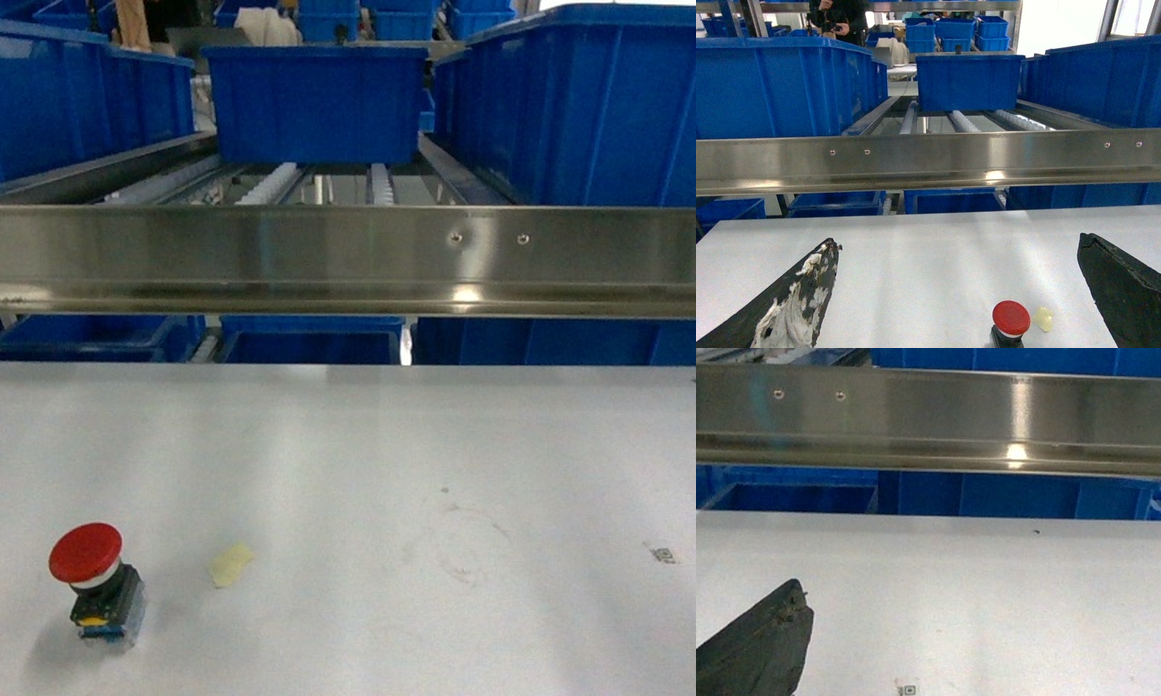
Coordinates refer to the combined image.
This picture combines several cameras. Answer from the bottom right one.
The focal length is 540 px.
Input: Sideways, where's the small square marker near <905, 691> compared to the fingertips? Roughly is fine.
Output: Left by 0.07 m.
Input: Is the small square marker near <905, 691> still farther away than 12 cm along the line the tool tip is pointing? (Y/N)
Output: Y.
